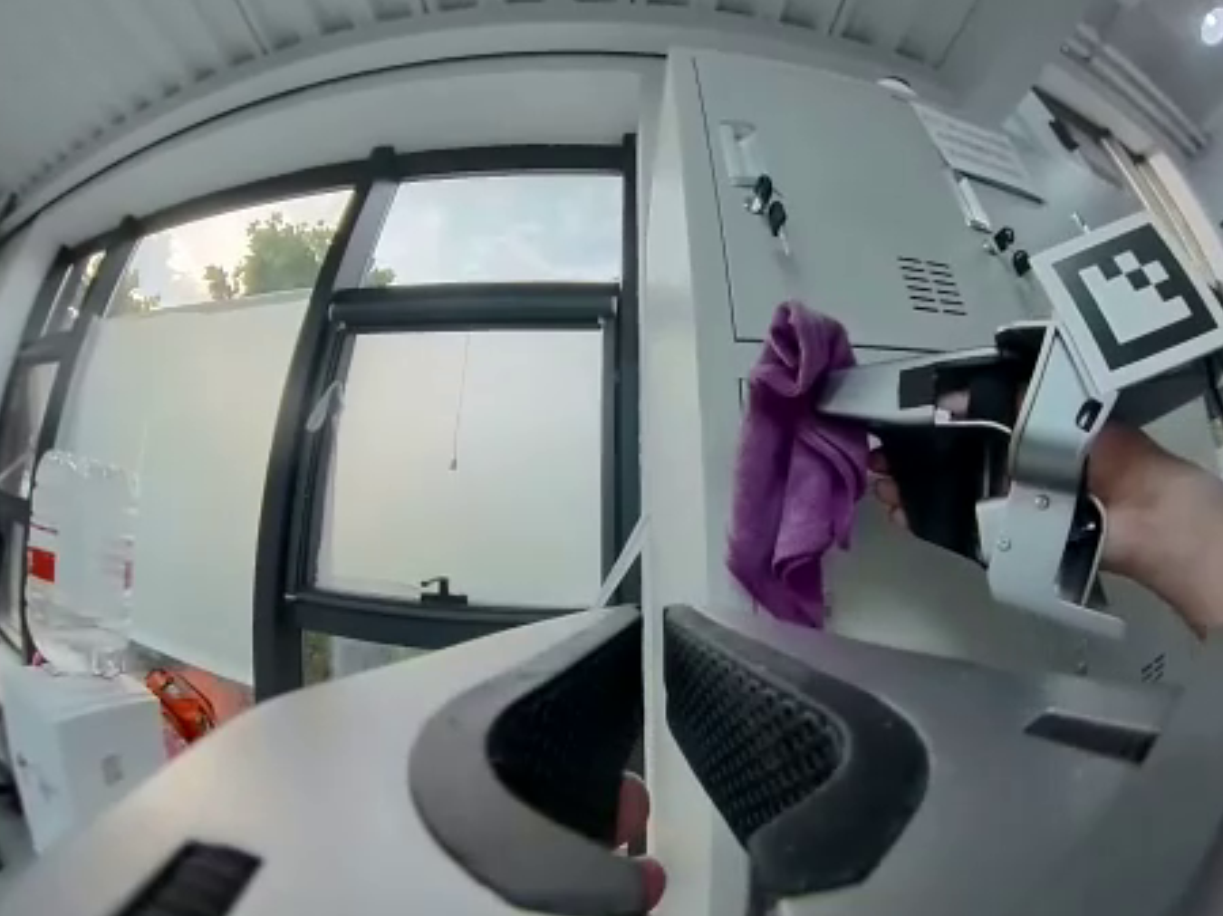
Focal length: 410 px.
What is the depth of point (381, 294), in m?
1.04
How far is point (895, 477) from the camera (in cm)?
20.5
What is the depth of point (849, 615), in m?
0.24
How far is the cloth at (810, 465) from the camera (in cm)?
21.8
